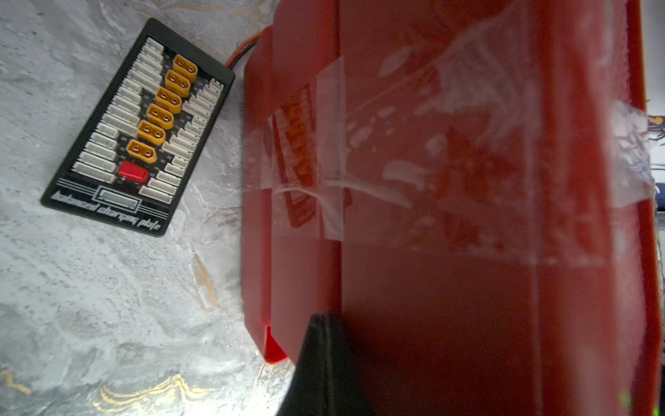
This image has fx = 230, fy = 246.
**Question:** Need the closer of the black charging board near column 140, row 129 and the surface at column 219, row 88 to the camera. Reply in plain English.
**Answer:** That would be the black charging board near column 140, row 129.

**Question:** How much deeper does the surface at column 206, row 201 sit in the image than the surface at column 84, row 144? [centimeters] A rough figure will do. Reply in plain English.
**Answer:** I'd say 5 cm.

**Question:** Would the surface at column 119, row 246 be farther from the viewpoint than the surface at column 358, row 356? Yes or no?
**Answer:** Yes

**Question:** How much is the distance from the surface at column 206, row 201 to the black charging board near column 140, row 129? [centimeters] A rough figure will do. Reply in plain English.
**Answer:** Looks like 7 cm.

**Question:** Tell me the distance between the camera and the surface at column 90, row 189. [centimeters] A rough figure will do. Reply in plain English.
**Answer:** I'd say 15 cm.

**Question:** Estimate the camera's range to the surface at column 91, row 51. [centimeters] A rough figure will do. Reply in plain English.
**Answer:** Its depth is about 17 cm.

